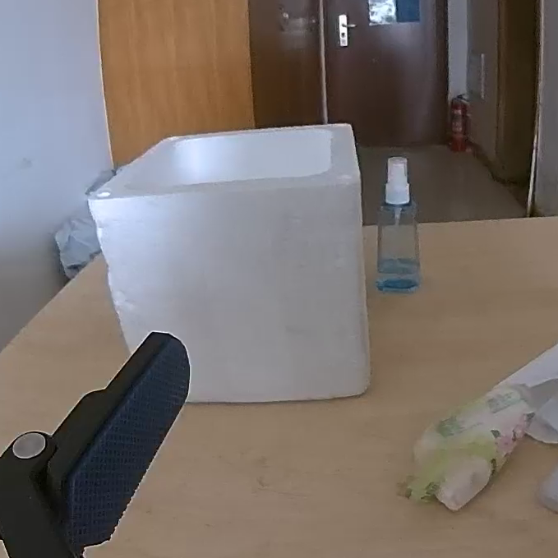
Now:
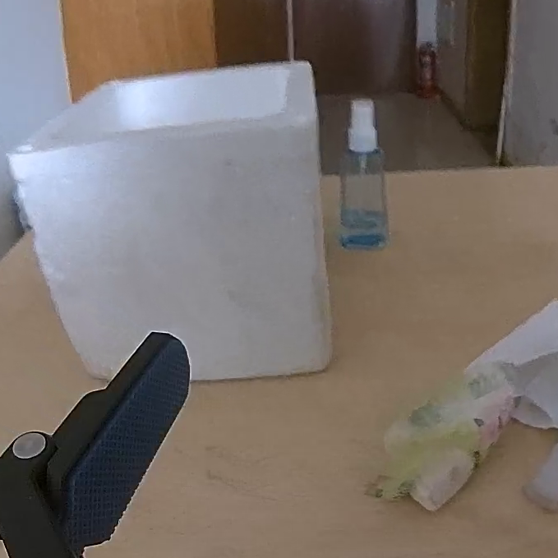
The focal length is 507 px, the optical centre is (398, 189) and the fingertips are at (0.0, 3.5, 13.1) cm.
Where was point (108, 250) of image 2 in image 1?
[177, 286]
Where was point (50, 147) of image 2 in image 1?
[126, 195]
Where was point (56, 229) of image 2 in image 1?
[131, 267]
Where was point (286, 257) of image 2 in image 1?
[333, 295]
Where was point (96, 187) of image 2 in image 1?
[168, 232]
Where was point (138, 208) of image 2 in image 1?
[206, 251]
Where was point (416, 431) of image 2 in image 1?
[441, 440]
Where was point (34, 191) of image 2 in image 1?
[113, 233]
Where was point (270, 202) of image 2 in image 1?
[320, 249]
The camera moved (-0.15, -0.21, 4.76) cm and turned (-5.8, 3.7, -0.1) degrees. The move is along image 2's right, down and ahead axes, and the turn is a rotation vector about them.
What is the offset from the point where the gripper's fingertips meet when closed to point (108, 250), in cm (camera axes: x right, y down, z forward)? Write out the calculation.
Same point in image 1: (177, 286)
Lens distortion: too large to triangulate
Depth ≈ 23.7 cm
Right of the camera ≈ -15.5 cm
Down from the camera ≈ 3.3 cm
From the fingertips = (right, down, depth) - fingertips = (-15.5, 3.3, 23.7) - (0.0, 3.5, 13.1) = (-15.5, -0.2, 10.6) cm
Between the fingers? no
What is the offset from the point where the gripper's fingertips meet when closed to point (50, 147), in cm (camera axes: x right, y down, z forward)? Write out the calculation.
Same point in image 1: (126, 195)
Lens distortion: too large to triangulate
Depth ≈ 21.5 cm
Right of the camera ≈ -17.9 cm
Down from the camera ≈ -2.1 cm
From the fingertips = (right, down, depth) - fingertips = (-17.9, -2.1, 21.5) - (0.0, 3.5, 13.1) = (-17.9, -5.6, 8.4) cm
Between the fingers? no
